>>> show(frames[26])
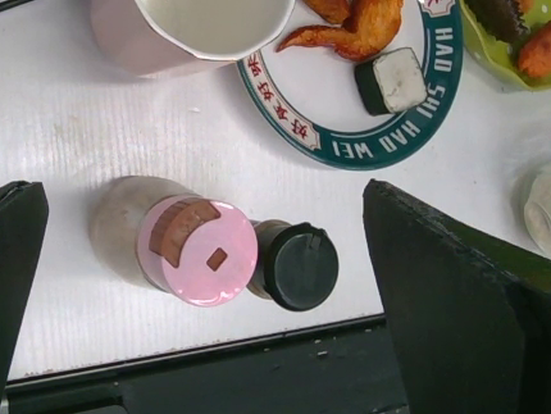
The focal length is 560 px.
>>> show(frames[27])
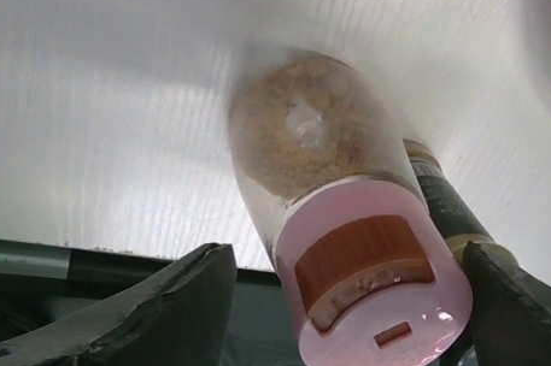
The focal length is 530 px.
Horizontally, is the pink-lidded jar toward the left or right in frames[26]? left
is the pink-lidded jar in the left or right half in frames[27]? right
